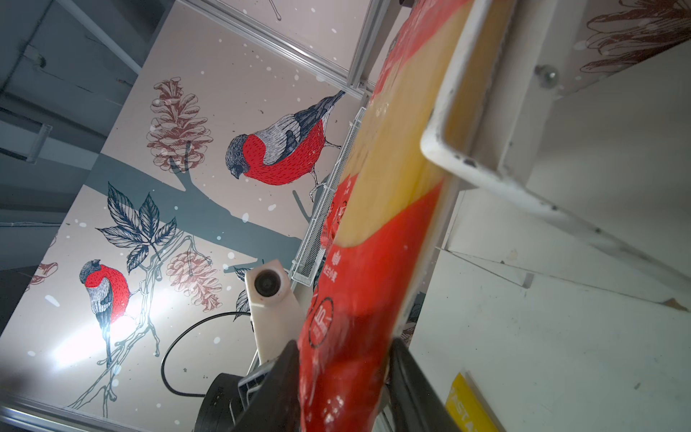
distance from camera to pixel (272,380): 0.072 m
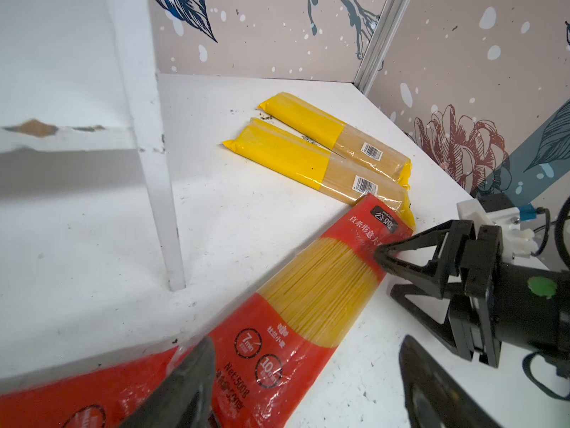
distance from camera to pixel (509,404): 0.235 m
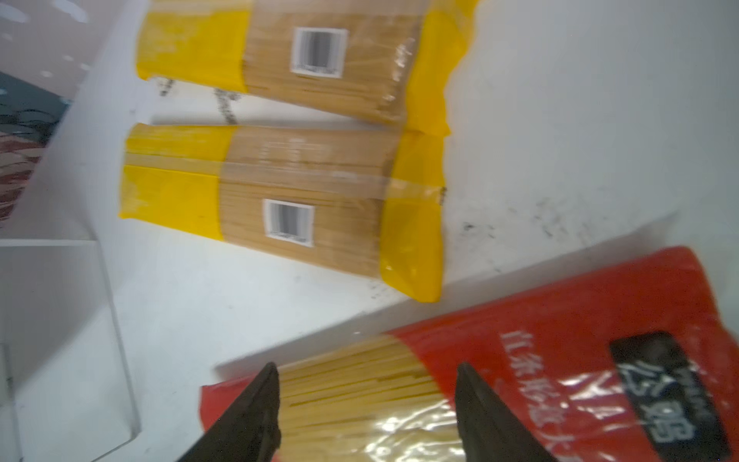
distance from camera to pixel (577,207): 0.127 m
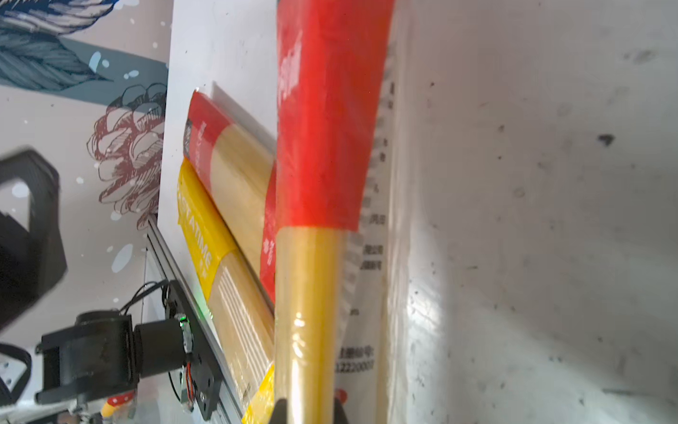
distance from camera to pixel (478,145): 0.142 m
